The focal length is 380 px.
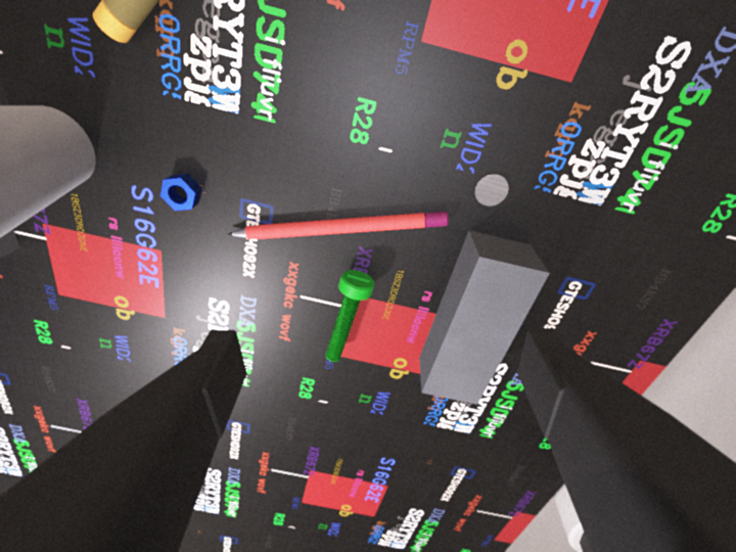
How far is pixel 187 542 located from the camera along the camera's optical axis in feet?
1.569

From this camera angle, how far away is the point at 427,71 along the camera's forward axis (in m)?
0.199

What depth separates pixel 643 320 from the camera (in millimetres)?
268

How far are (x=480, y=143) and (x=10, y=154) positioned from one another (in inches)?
9.12

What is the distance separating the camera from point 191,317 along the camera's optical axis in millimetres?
294

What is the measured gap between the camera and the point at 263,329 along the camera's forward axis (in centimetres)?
29.5

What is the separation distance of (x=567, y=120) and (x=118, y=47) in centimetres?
24.3

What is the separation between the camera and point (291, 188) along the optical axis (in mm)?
236

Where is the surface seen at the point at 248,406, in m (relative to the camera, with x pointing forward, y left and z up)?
(0.341, 0.106, -0.116)

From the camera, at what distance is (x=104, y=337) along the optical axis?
0.311 metres

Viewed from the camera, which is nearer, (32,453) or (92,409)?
(92,409)

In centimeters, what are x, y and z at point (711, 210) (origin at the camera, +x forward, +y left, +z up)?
(22.6, -20.3, 3.9)

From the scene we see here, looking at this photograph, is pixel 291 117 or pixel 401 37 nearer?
pixel 401 37

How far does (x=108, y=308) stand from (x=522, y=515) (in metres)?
0.438

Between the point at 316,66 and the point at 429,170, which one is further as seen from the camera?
the point at 429,170

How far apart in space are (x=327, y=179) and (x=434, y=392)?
0.160 meters

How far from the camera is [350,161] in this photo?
0.740ft
